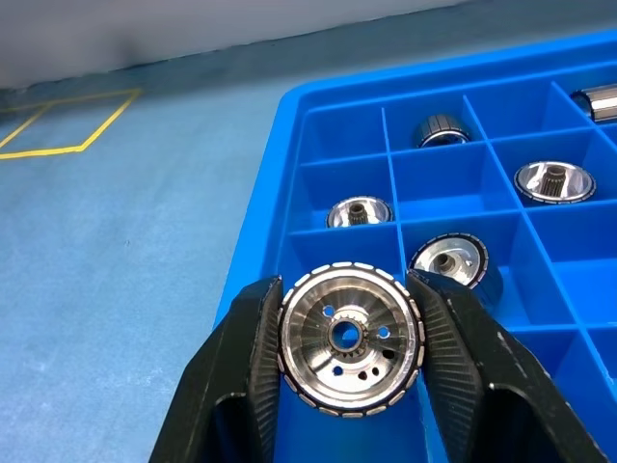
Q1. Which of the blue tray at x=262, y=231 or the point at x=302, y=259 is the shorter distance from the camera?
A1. The blue tray at x=262, y=231

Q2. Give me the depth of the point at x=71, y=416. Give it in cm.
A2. Around 18.2 centimetres

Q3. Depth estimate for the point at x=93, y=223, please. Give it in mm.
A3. Around 300 millimetres

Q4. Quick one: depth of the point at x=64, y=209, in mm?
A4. Around 324 millimetres

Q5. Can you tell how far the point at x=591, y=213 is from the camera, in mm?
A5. Around 160 millimetres

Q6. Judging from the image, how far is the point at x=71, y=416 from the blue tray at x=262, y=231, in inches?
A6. Around 5.3 inches

